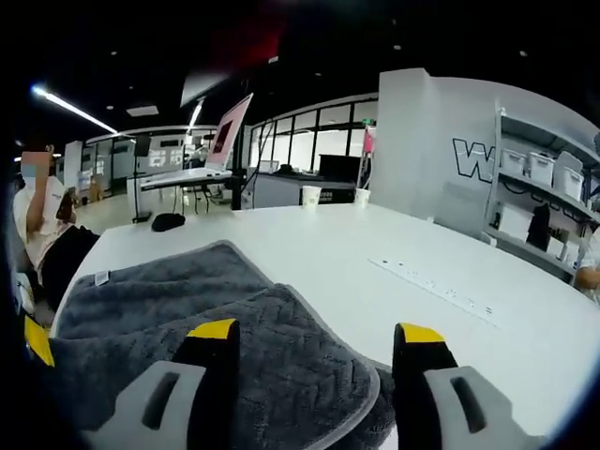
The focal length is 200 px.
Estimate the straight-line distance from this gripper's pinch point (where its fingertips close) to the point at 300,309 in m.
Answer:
0.066

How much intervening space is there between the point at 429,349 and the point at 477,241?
0.838 m

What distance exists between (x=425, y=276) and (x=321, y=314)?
0.228m

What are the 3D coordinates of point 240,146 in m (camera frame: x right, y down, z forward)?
(-0.249, -0.313, 0.627)

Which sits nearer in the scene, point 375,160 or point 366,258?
point 366,258

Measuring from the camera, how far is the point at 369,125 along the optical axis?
305.6cm

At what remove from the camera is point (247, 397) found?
0.098m

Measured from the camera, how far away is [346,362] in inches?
5.32

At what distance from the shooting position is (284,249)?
379 millimetres

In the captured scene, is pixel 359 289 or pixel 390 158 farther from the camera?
pixel 390 158

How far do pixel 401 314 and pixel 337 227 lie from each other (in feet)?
1.189

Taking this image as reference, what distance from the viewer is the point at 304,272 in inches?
12.07

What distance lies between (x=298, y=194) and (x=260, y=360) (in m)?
2.118

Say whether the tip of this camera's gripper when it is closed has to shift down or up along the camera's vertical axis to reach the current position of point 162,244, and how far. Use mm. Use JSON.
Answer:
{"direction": "up", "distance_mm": 35}

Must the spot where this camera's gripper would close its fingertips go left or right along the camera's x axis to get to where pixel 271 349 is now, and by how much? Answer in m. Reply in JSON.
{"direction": "left", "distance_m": 0.043}

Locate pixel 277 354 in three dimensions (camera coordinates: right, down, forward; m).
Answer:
(-0.026, 0.098, 0.138)

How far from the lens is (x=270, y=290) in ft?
0.692

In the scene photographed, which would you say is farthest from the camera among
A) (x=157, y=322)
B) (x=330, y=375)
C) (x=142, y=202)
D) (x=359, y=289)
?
(x=142, y=202)

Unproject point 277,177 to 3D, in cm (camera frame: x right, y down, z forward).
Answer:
(-39.3, -69.1, 232.5)

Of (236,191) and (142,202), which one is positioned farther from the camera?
(142,202)

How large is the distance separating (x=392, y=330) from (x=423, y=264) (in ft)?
0.757

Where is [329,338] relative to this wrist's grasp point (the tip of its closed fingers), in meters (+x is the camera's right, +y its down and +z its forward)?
(0.006, 0.038, 0.031)

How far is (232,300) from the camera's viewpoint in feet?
0.707

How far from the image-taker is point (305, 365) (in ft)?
0.431

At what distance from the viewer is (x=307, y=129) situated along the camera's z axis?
438.4 cm

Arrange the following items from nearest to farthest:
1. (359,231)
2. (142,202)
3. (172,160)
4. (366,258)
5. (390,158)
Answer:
1. (366,258)
2. (359,231)
3. (390,158)
4. (142,202)
5. (172,160)

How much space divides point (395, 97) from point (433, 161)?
104.2 cm
